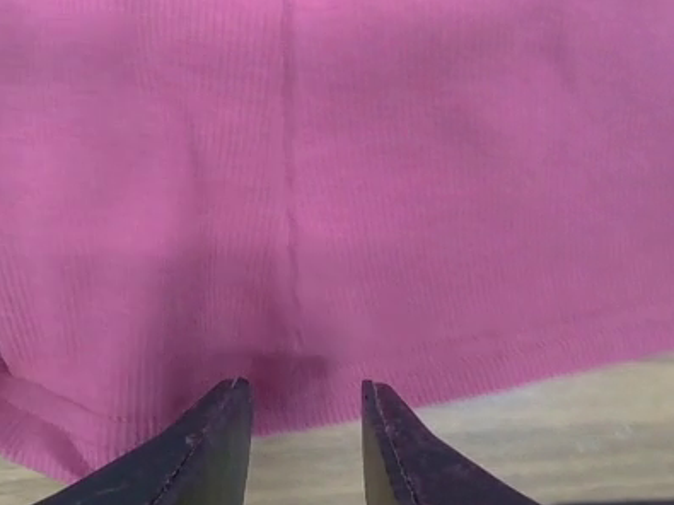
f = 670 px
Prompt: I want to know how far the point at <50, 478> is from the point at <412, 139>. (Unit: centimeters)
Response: Around 12.3 centimeters.

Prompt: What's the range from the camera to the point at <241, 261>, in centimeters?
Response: Around 15.8 centimeters.

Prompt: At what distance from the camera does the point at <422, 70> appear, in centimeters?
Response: Around 15.6 centimeters.

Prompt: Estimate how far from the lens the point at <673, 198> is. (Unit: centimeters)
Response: Around 17.5 centimeters.

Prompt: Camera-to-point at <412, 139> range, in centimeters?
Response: Around 16.0 centimeters.

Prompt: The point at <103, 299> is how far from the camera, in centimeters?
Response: Around 14.9 centimeters.

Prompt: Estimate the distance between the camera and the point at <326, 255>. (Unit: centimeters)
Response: Around 16.0 centimeters.

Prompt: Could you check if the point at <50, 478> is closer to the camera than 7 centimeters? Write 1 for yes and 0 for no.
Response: 0

